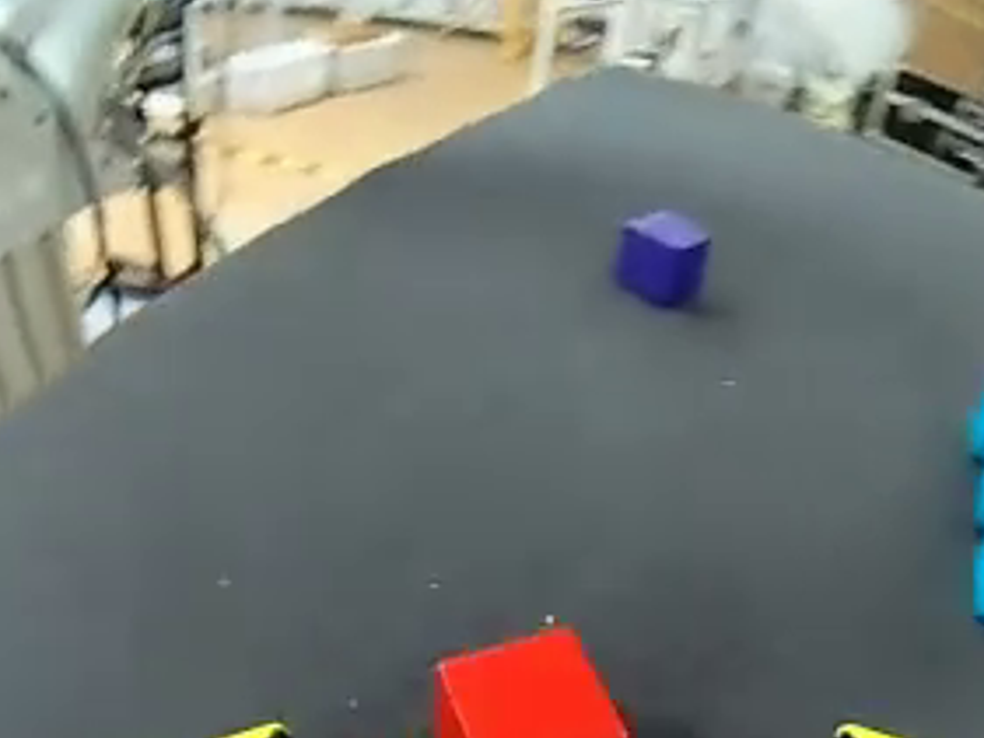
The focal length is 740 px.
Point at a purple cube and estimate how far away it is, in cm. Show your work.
Location: (663, 250)
Edge pixels: (622, 251), (704, 268)
Size in pixels = √((704 − 622)² + (268 − 251)²) = 84 px
Physical size ≈ 3.7 cm
Distance from the camera = focal length × physical size / size in pixels = 740 × 3.7 / 84 = 32.6 cm
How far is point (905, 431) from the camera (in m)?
0.28
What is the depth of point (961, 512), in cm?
25.2
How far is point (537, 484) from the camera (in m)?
0.23
